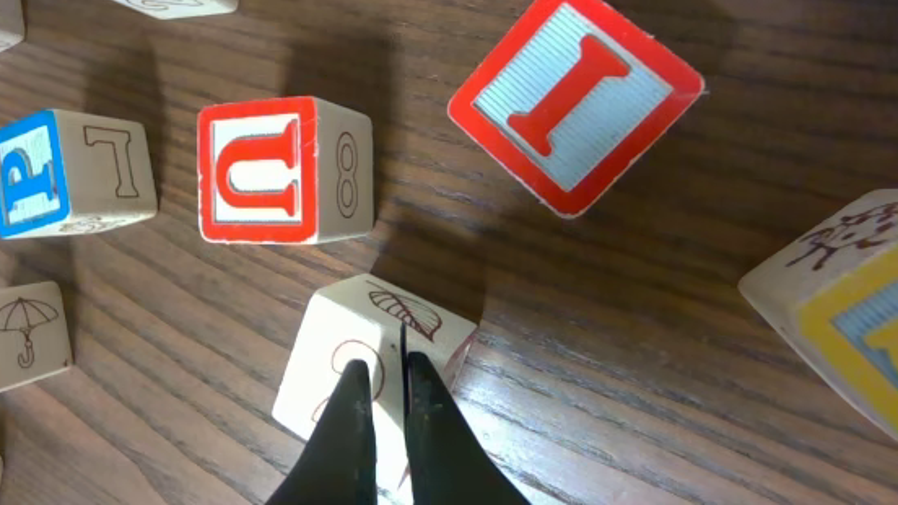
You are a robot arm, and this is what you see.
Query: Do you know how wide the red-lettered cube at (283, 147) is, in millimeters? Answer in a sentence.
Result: The breadth of the red-lettered cube at (283, 147) is about 39 millimeters.
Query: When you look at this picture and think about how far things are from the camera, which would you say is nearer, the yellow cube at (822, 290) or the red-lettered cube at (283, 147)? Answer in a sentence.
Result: Looking at the yellow cube at (822, 290) and the red-lettered cube at (283, 147), what sits nearer the lens is the yellow cube.
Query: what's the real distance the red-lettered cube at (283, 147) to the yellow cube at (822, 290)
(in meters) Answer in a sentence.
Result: The estimated distance from the yellow cube at (822, 290) to the red-lettered cube at (283, 147) is 0.093 meters.
